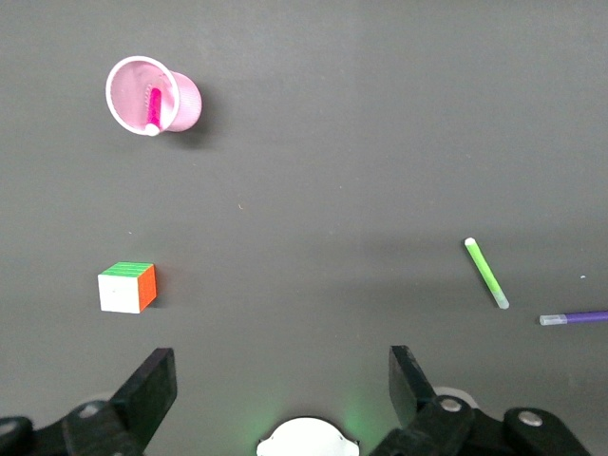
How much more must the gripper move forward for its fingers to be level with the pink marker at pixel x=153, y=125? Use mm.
281 millimetres
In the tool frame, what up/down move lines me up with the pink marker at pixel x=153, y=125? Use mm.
163 millimetres up
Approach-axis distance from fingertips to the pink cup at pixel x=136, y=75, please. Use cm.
31.9 centimetres
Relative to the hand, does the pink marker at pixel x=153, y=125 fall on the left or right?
left
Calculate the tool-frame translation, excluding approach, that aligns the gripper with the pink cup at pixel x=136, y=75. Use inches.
8.1 inches to the left, then 9.2 inches up
